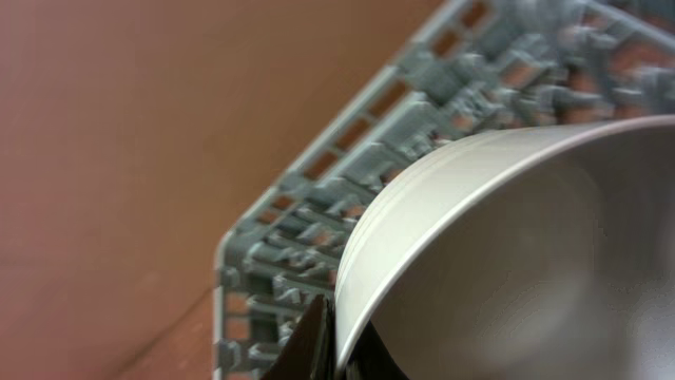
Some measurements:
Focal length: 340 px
From where the camera sits, does point (194, 214) lie nearer than the grey rack at pixel (315, 211)? nope
Depth of point (672, 252) from the viewer, in inches? A rough figure will do. Number only. 4
Okay, point (635, 251) versus point (64, 108): which one's closer to the camera? point (635, 251)
Quick one: depth of point (330, 205), in inches? A rough figure will do. Number only. 17
From where the camera is, is point (137, 119) the more distant one compared to point (122, 259)? nope
Any idea how far point (635, 251) is from the grey rack at pixel (315, 211), in inches? A rough figure will do. Number only. 14
Estimate, in the real 3D scene, the distance from point (64, 108) to point (672, 252). I need it in inches. A rough figure will do. Number only. 19
